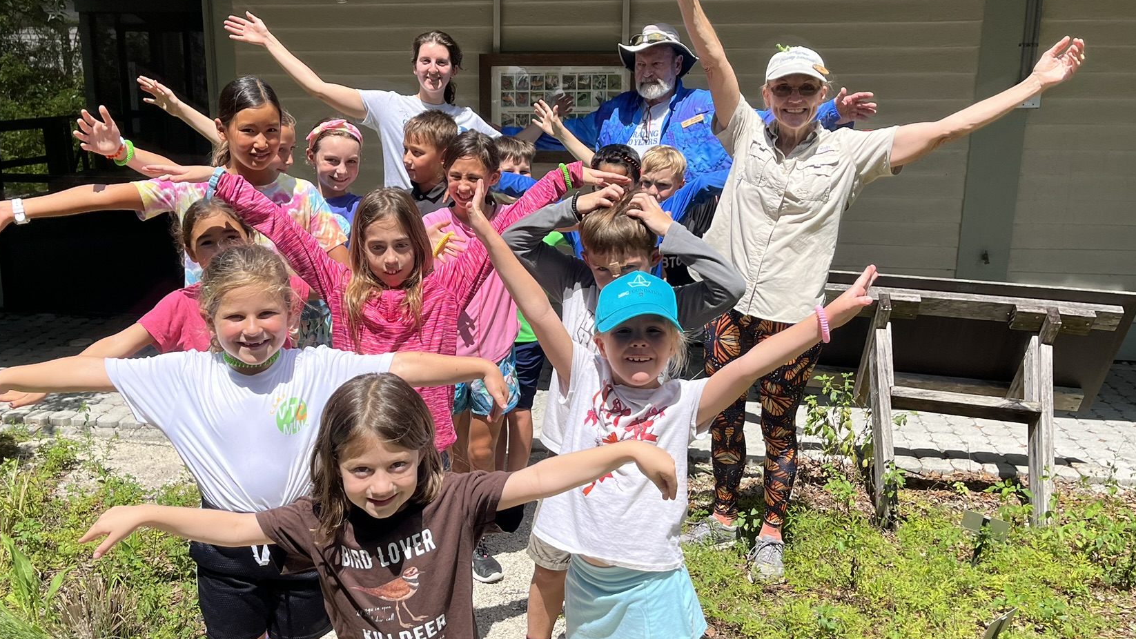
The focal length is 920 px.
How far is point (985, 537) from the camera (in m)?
3.64
